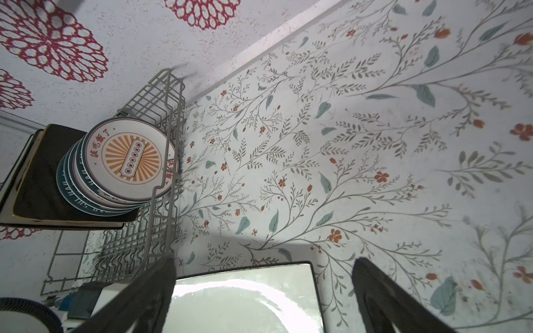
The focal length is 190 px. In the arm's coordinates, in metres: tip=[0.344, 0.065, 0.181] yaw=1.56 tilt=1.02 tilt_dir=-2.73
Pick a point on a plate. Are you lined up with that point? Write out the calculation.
Plate: pixel (125, 144)
Spot straight below the gripper: (341, 258)
Gap right in the picture ≈ -0.378 m
Gap up in the picture ≈ 0.203 m
Picture right, in the arm's axes = (cos(yaw), sin(yaw)) = (cos(1.56), sin(1.56)) = (0.011, 1.000)
Picture up, in the arm's axes = (-sin(yaw), cos(yaw)) = (-1.000, 0.011)
Move = gap right × picture right + gap up × picture up = -0.378 × (0.011, 1.000) + 0.203 × (-1.000, 0.011) = (-0.207, -0.376) m
New position = tip + move = (0.344, 0.065) + (-0.207, -0.376) = (0.137, -0.311) m
Distance to move = √((-0.207)² + (-0.376)²) = 0.429 m
Lined up (within 0.02 m)? 0.429 ≥ 0.02, so no
